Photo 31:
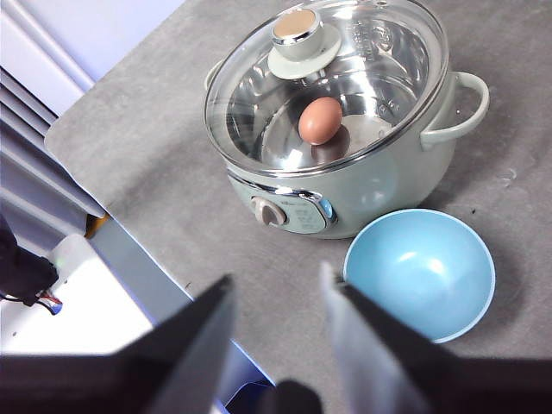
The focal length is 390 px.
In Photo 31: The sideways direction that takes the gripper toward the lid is right.
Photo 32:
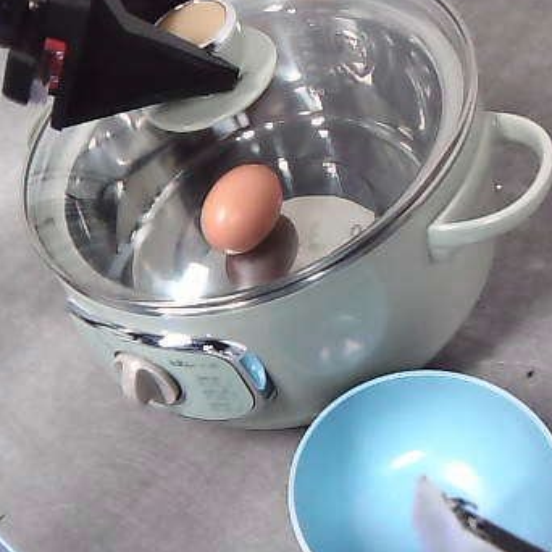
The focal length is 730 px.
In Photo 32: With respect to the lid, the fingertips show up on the left side of the frame.
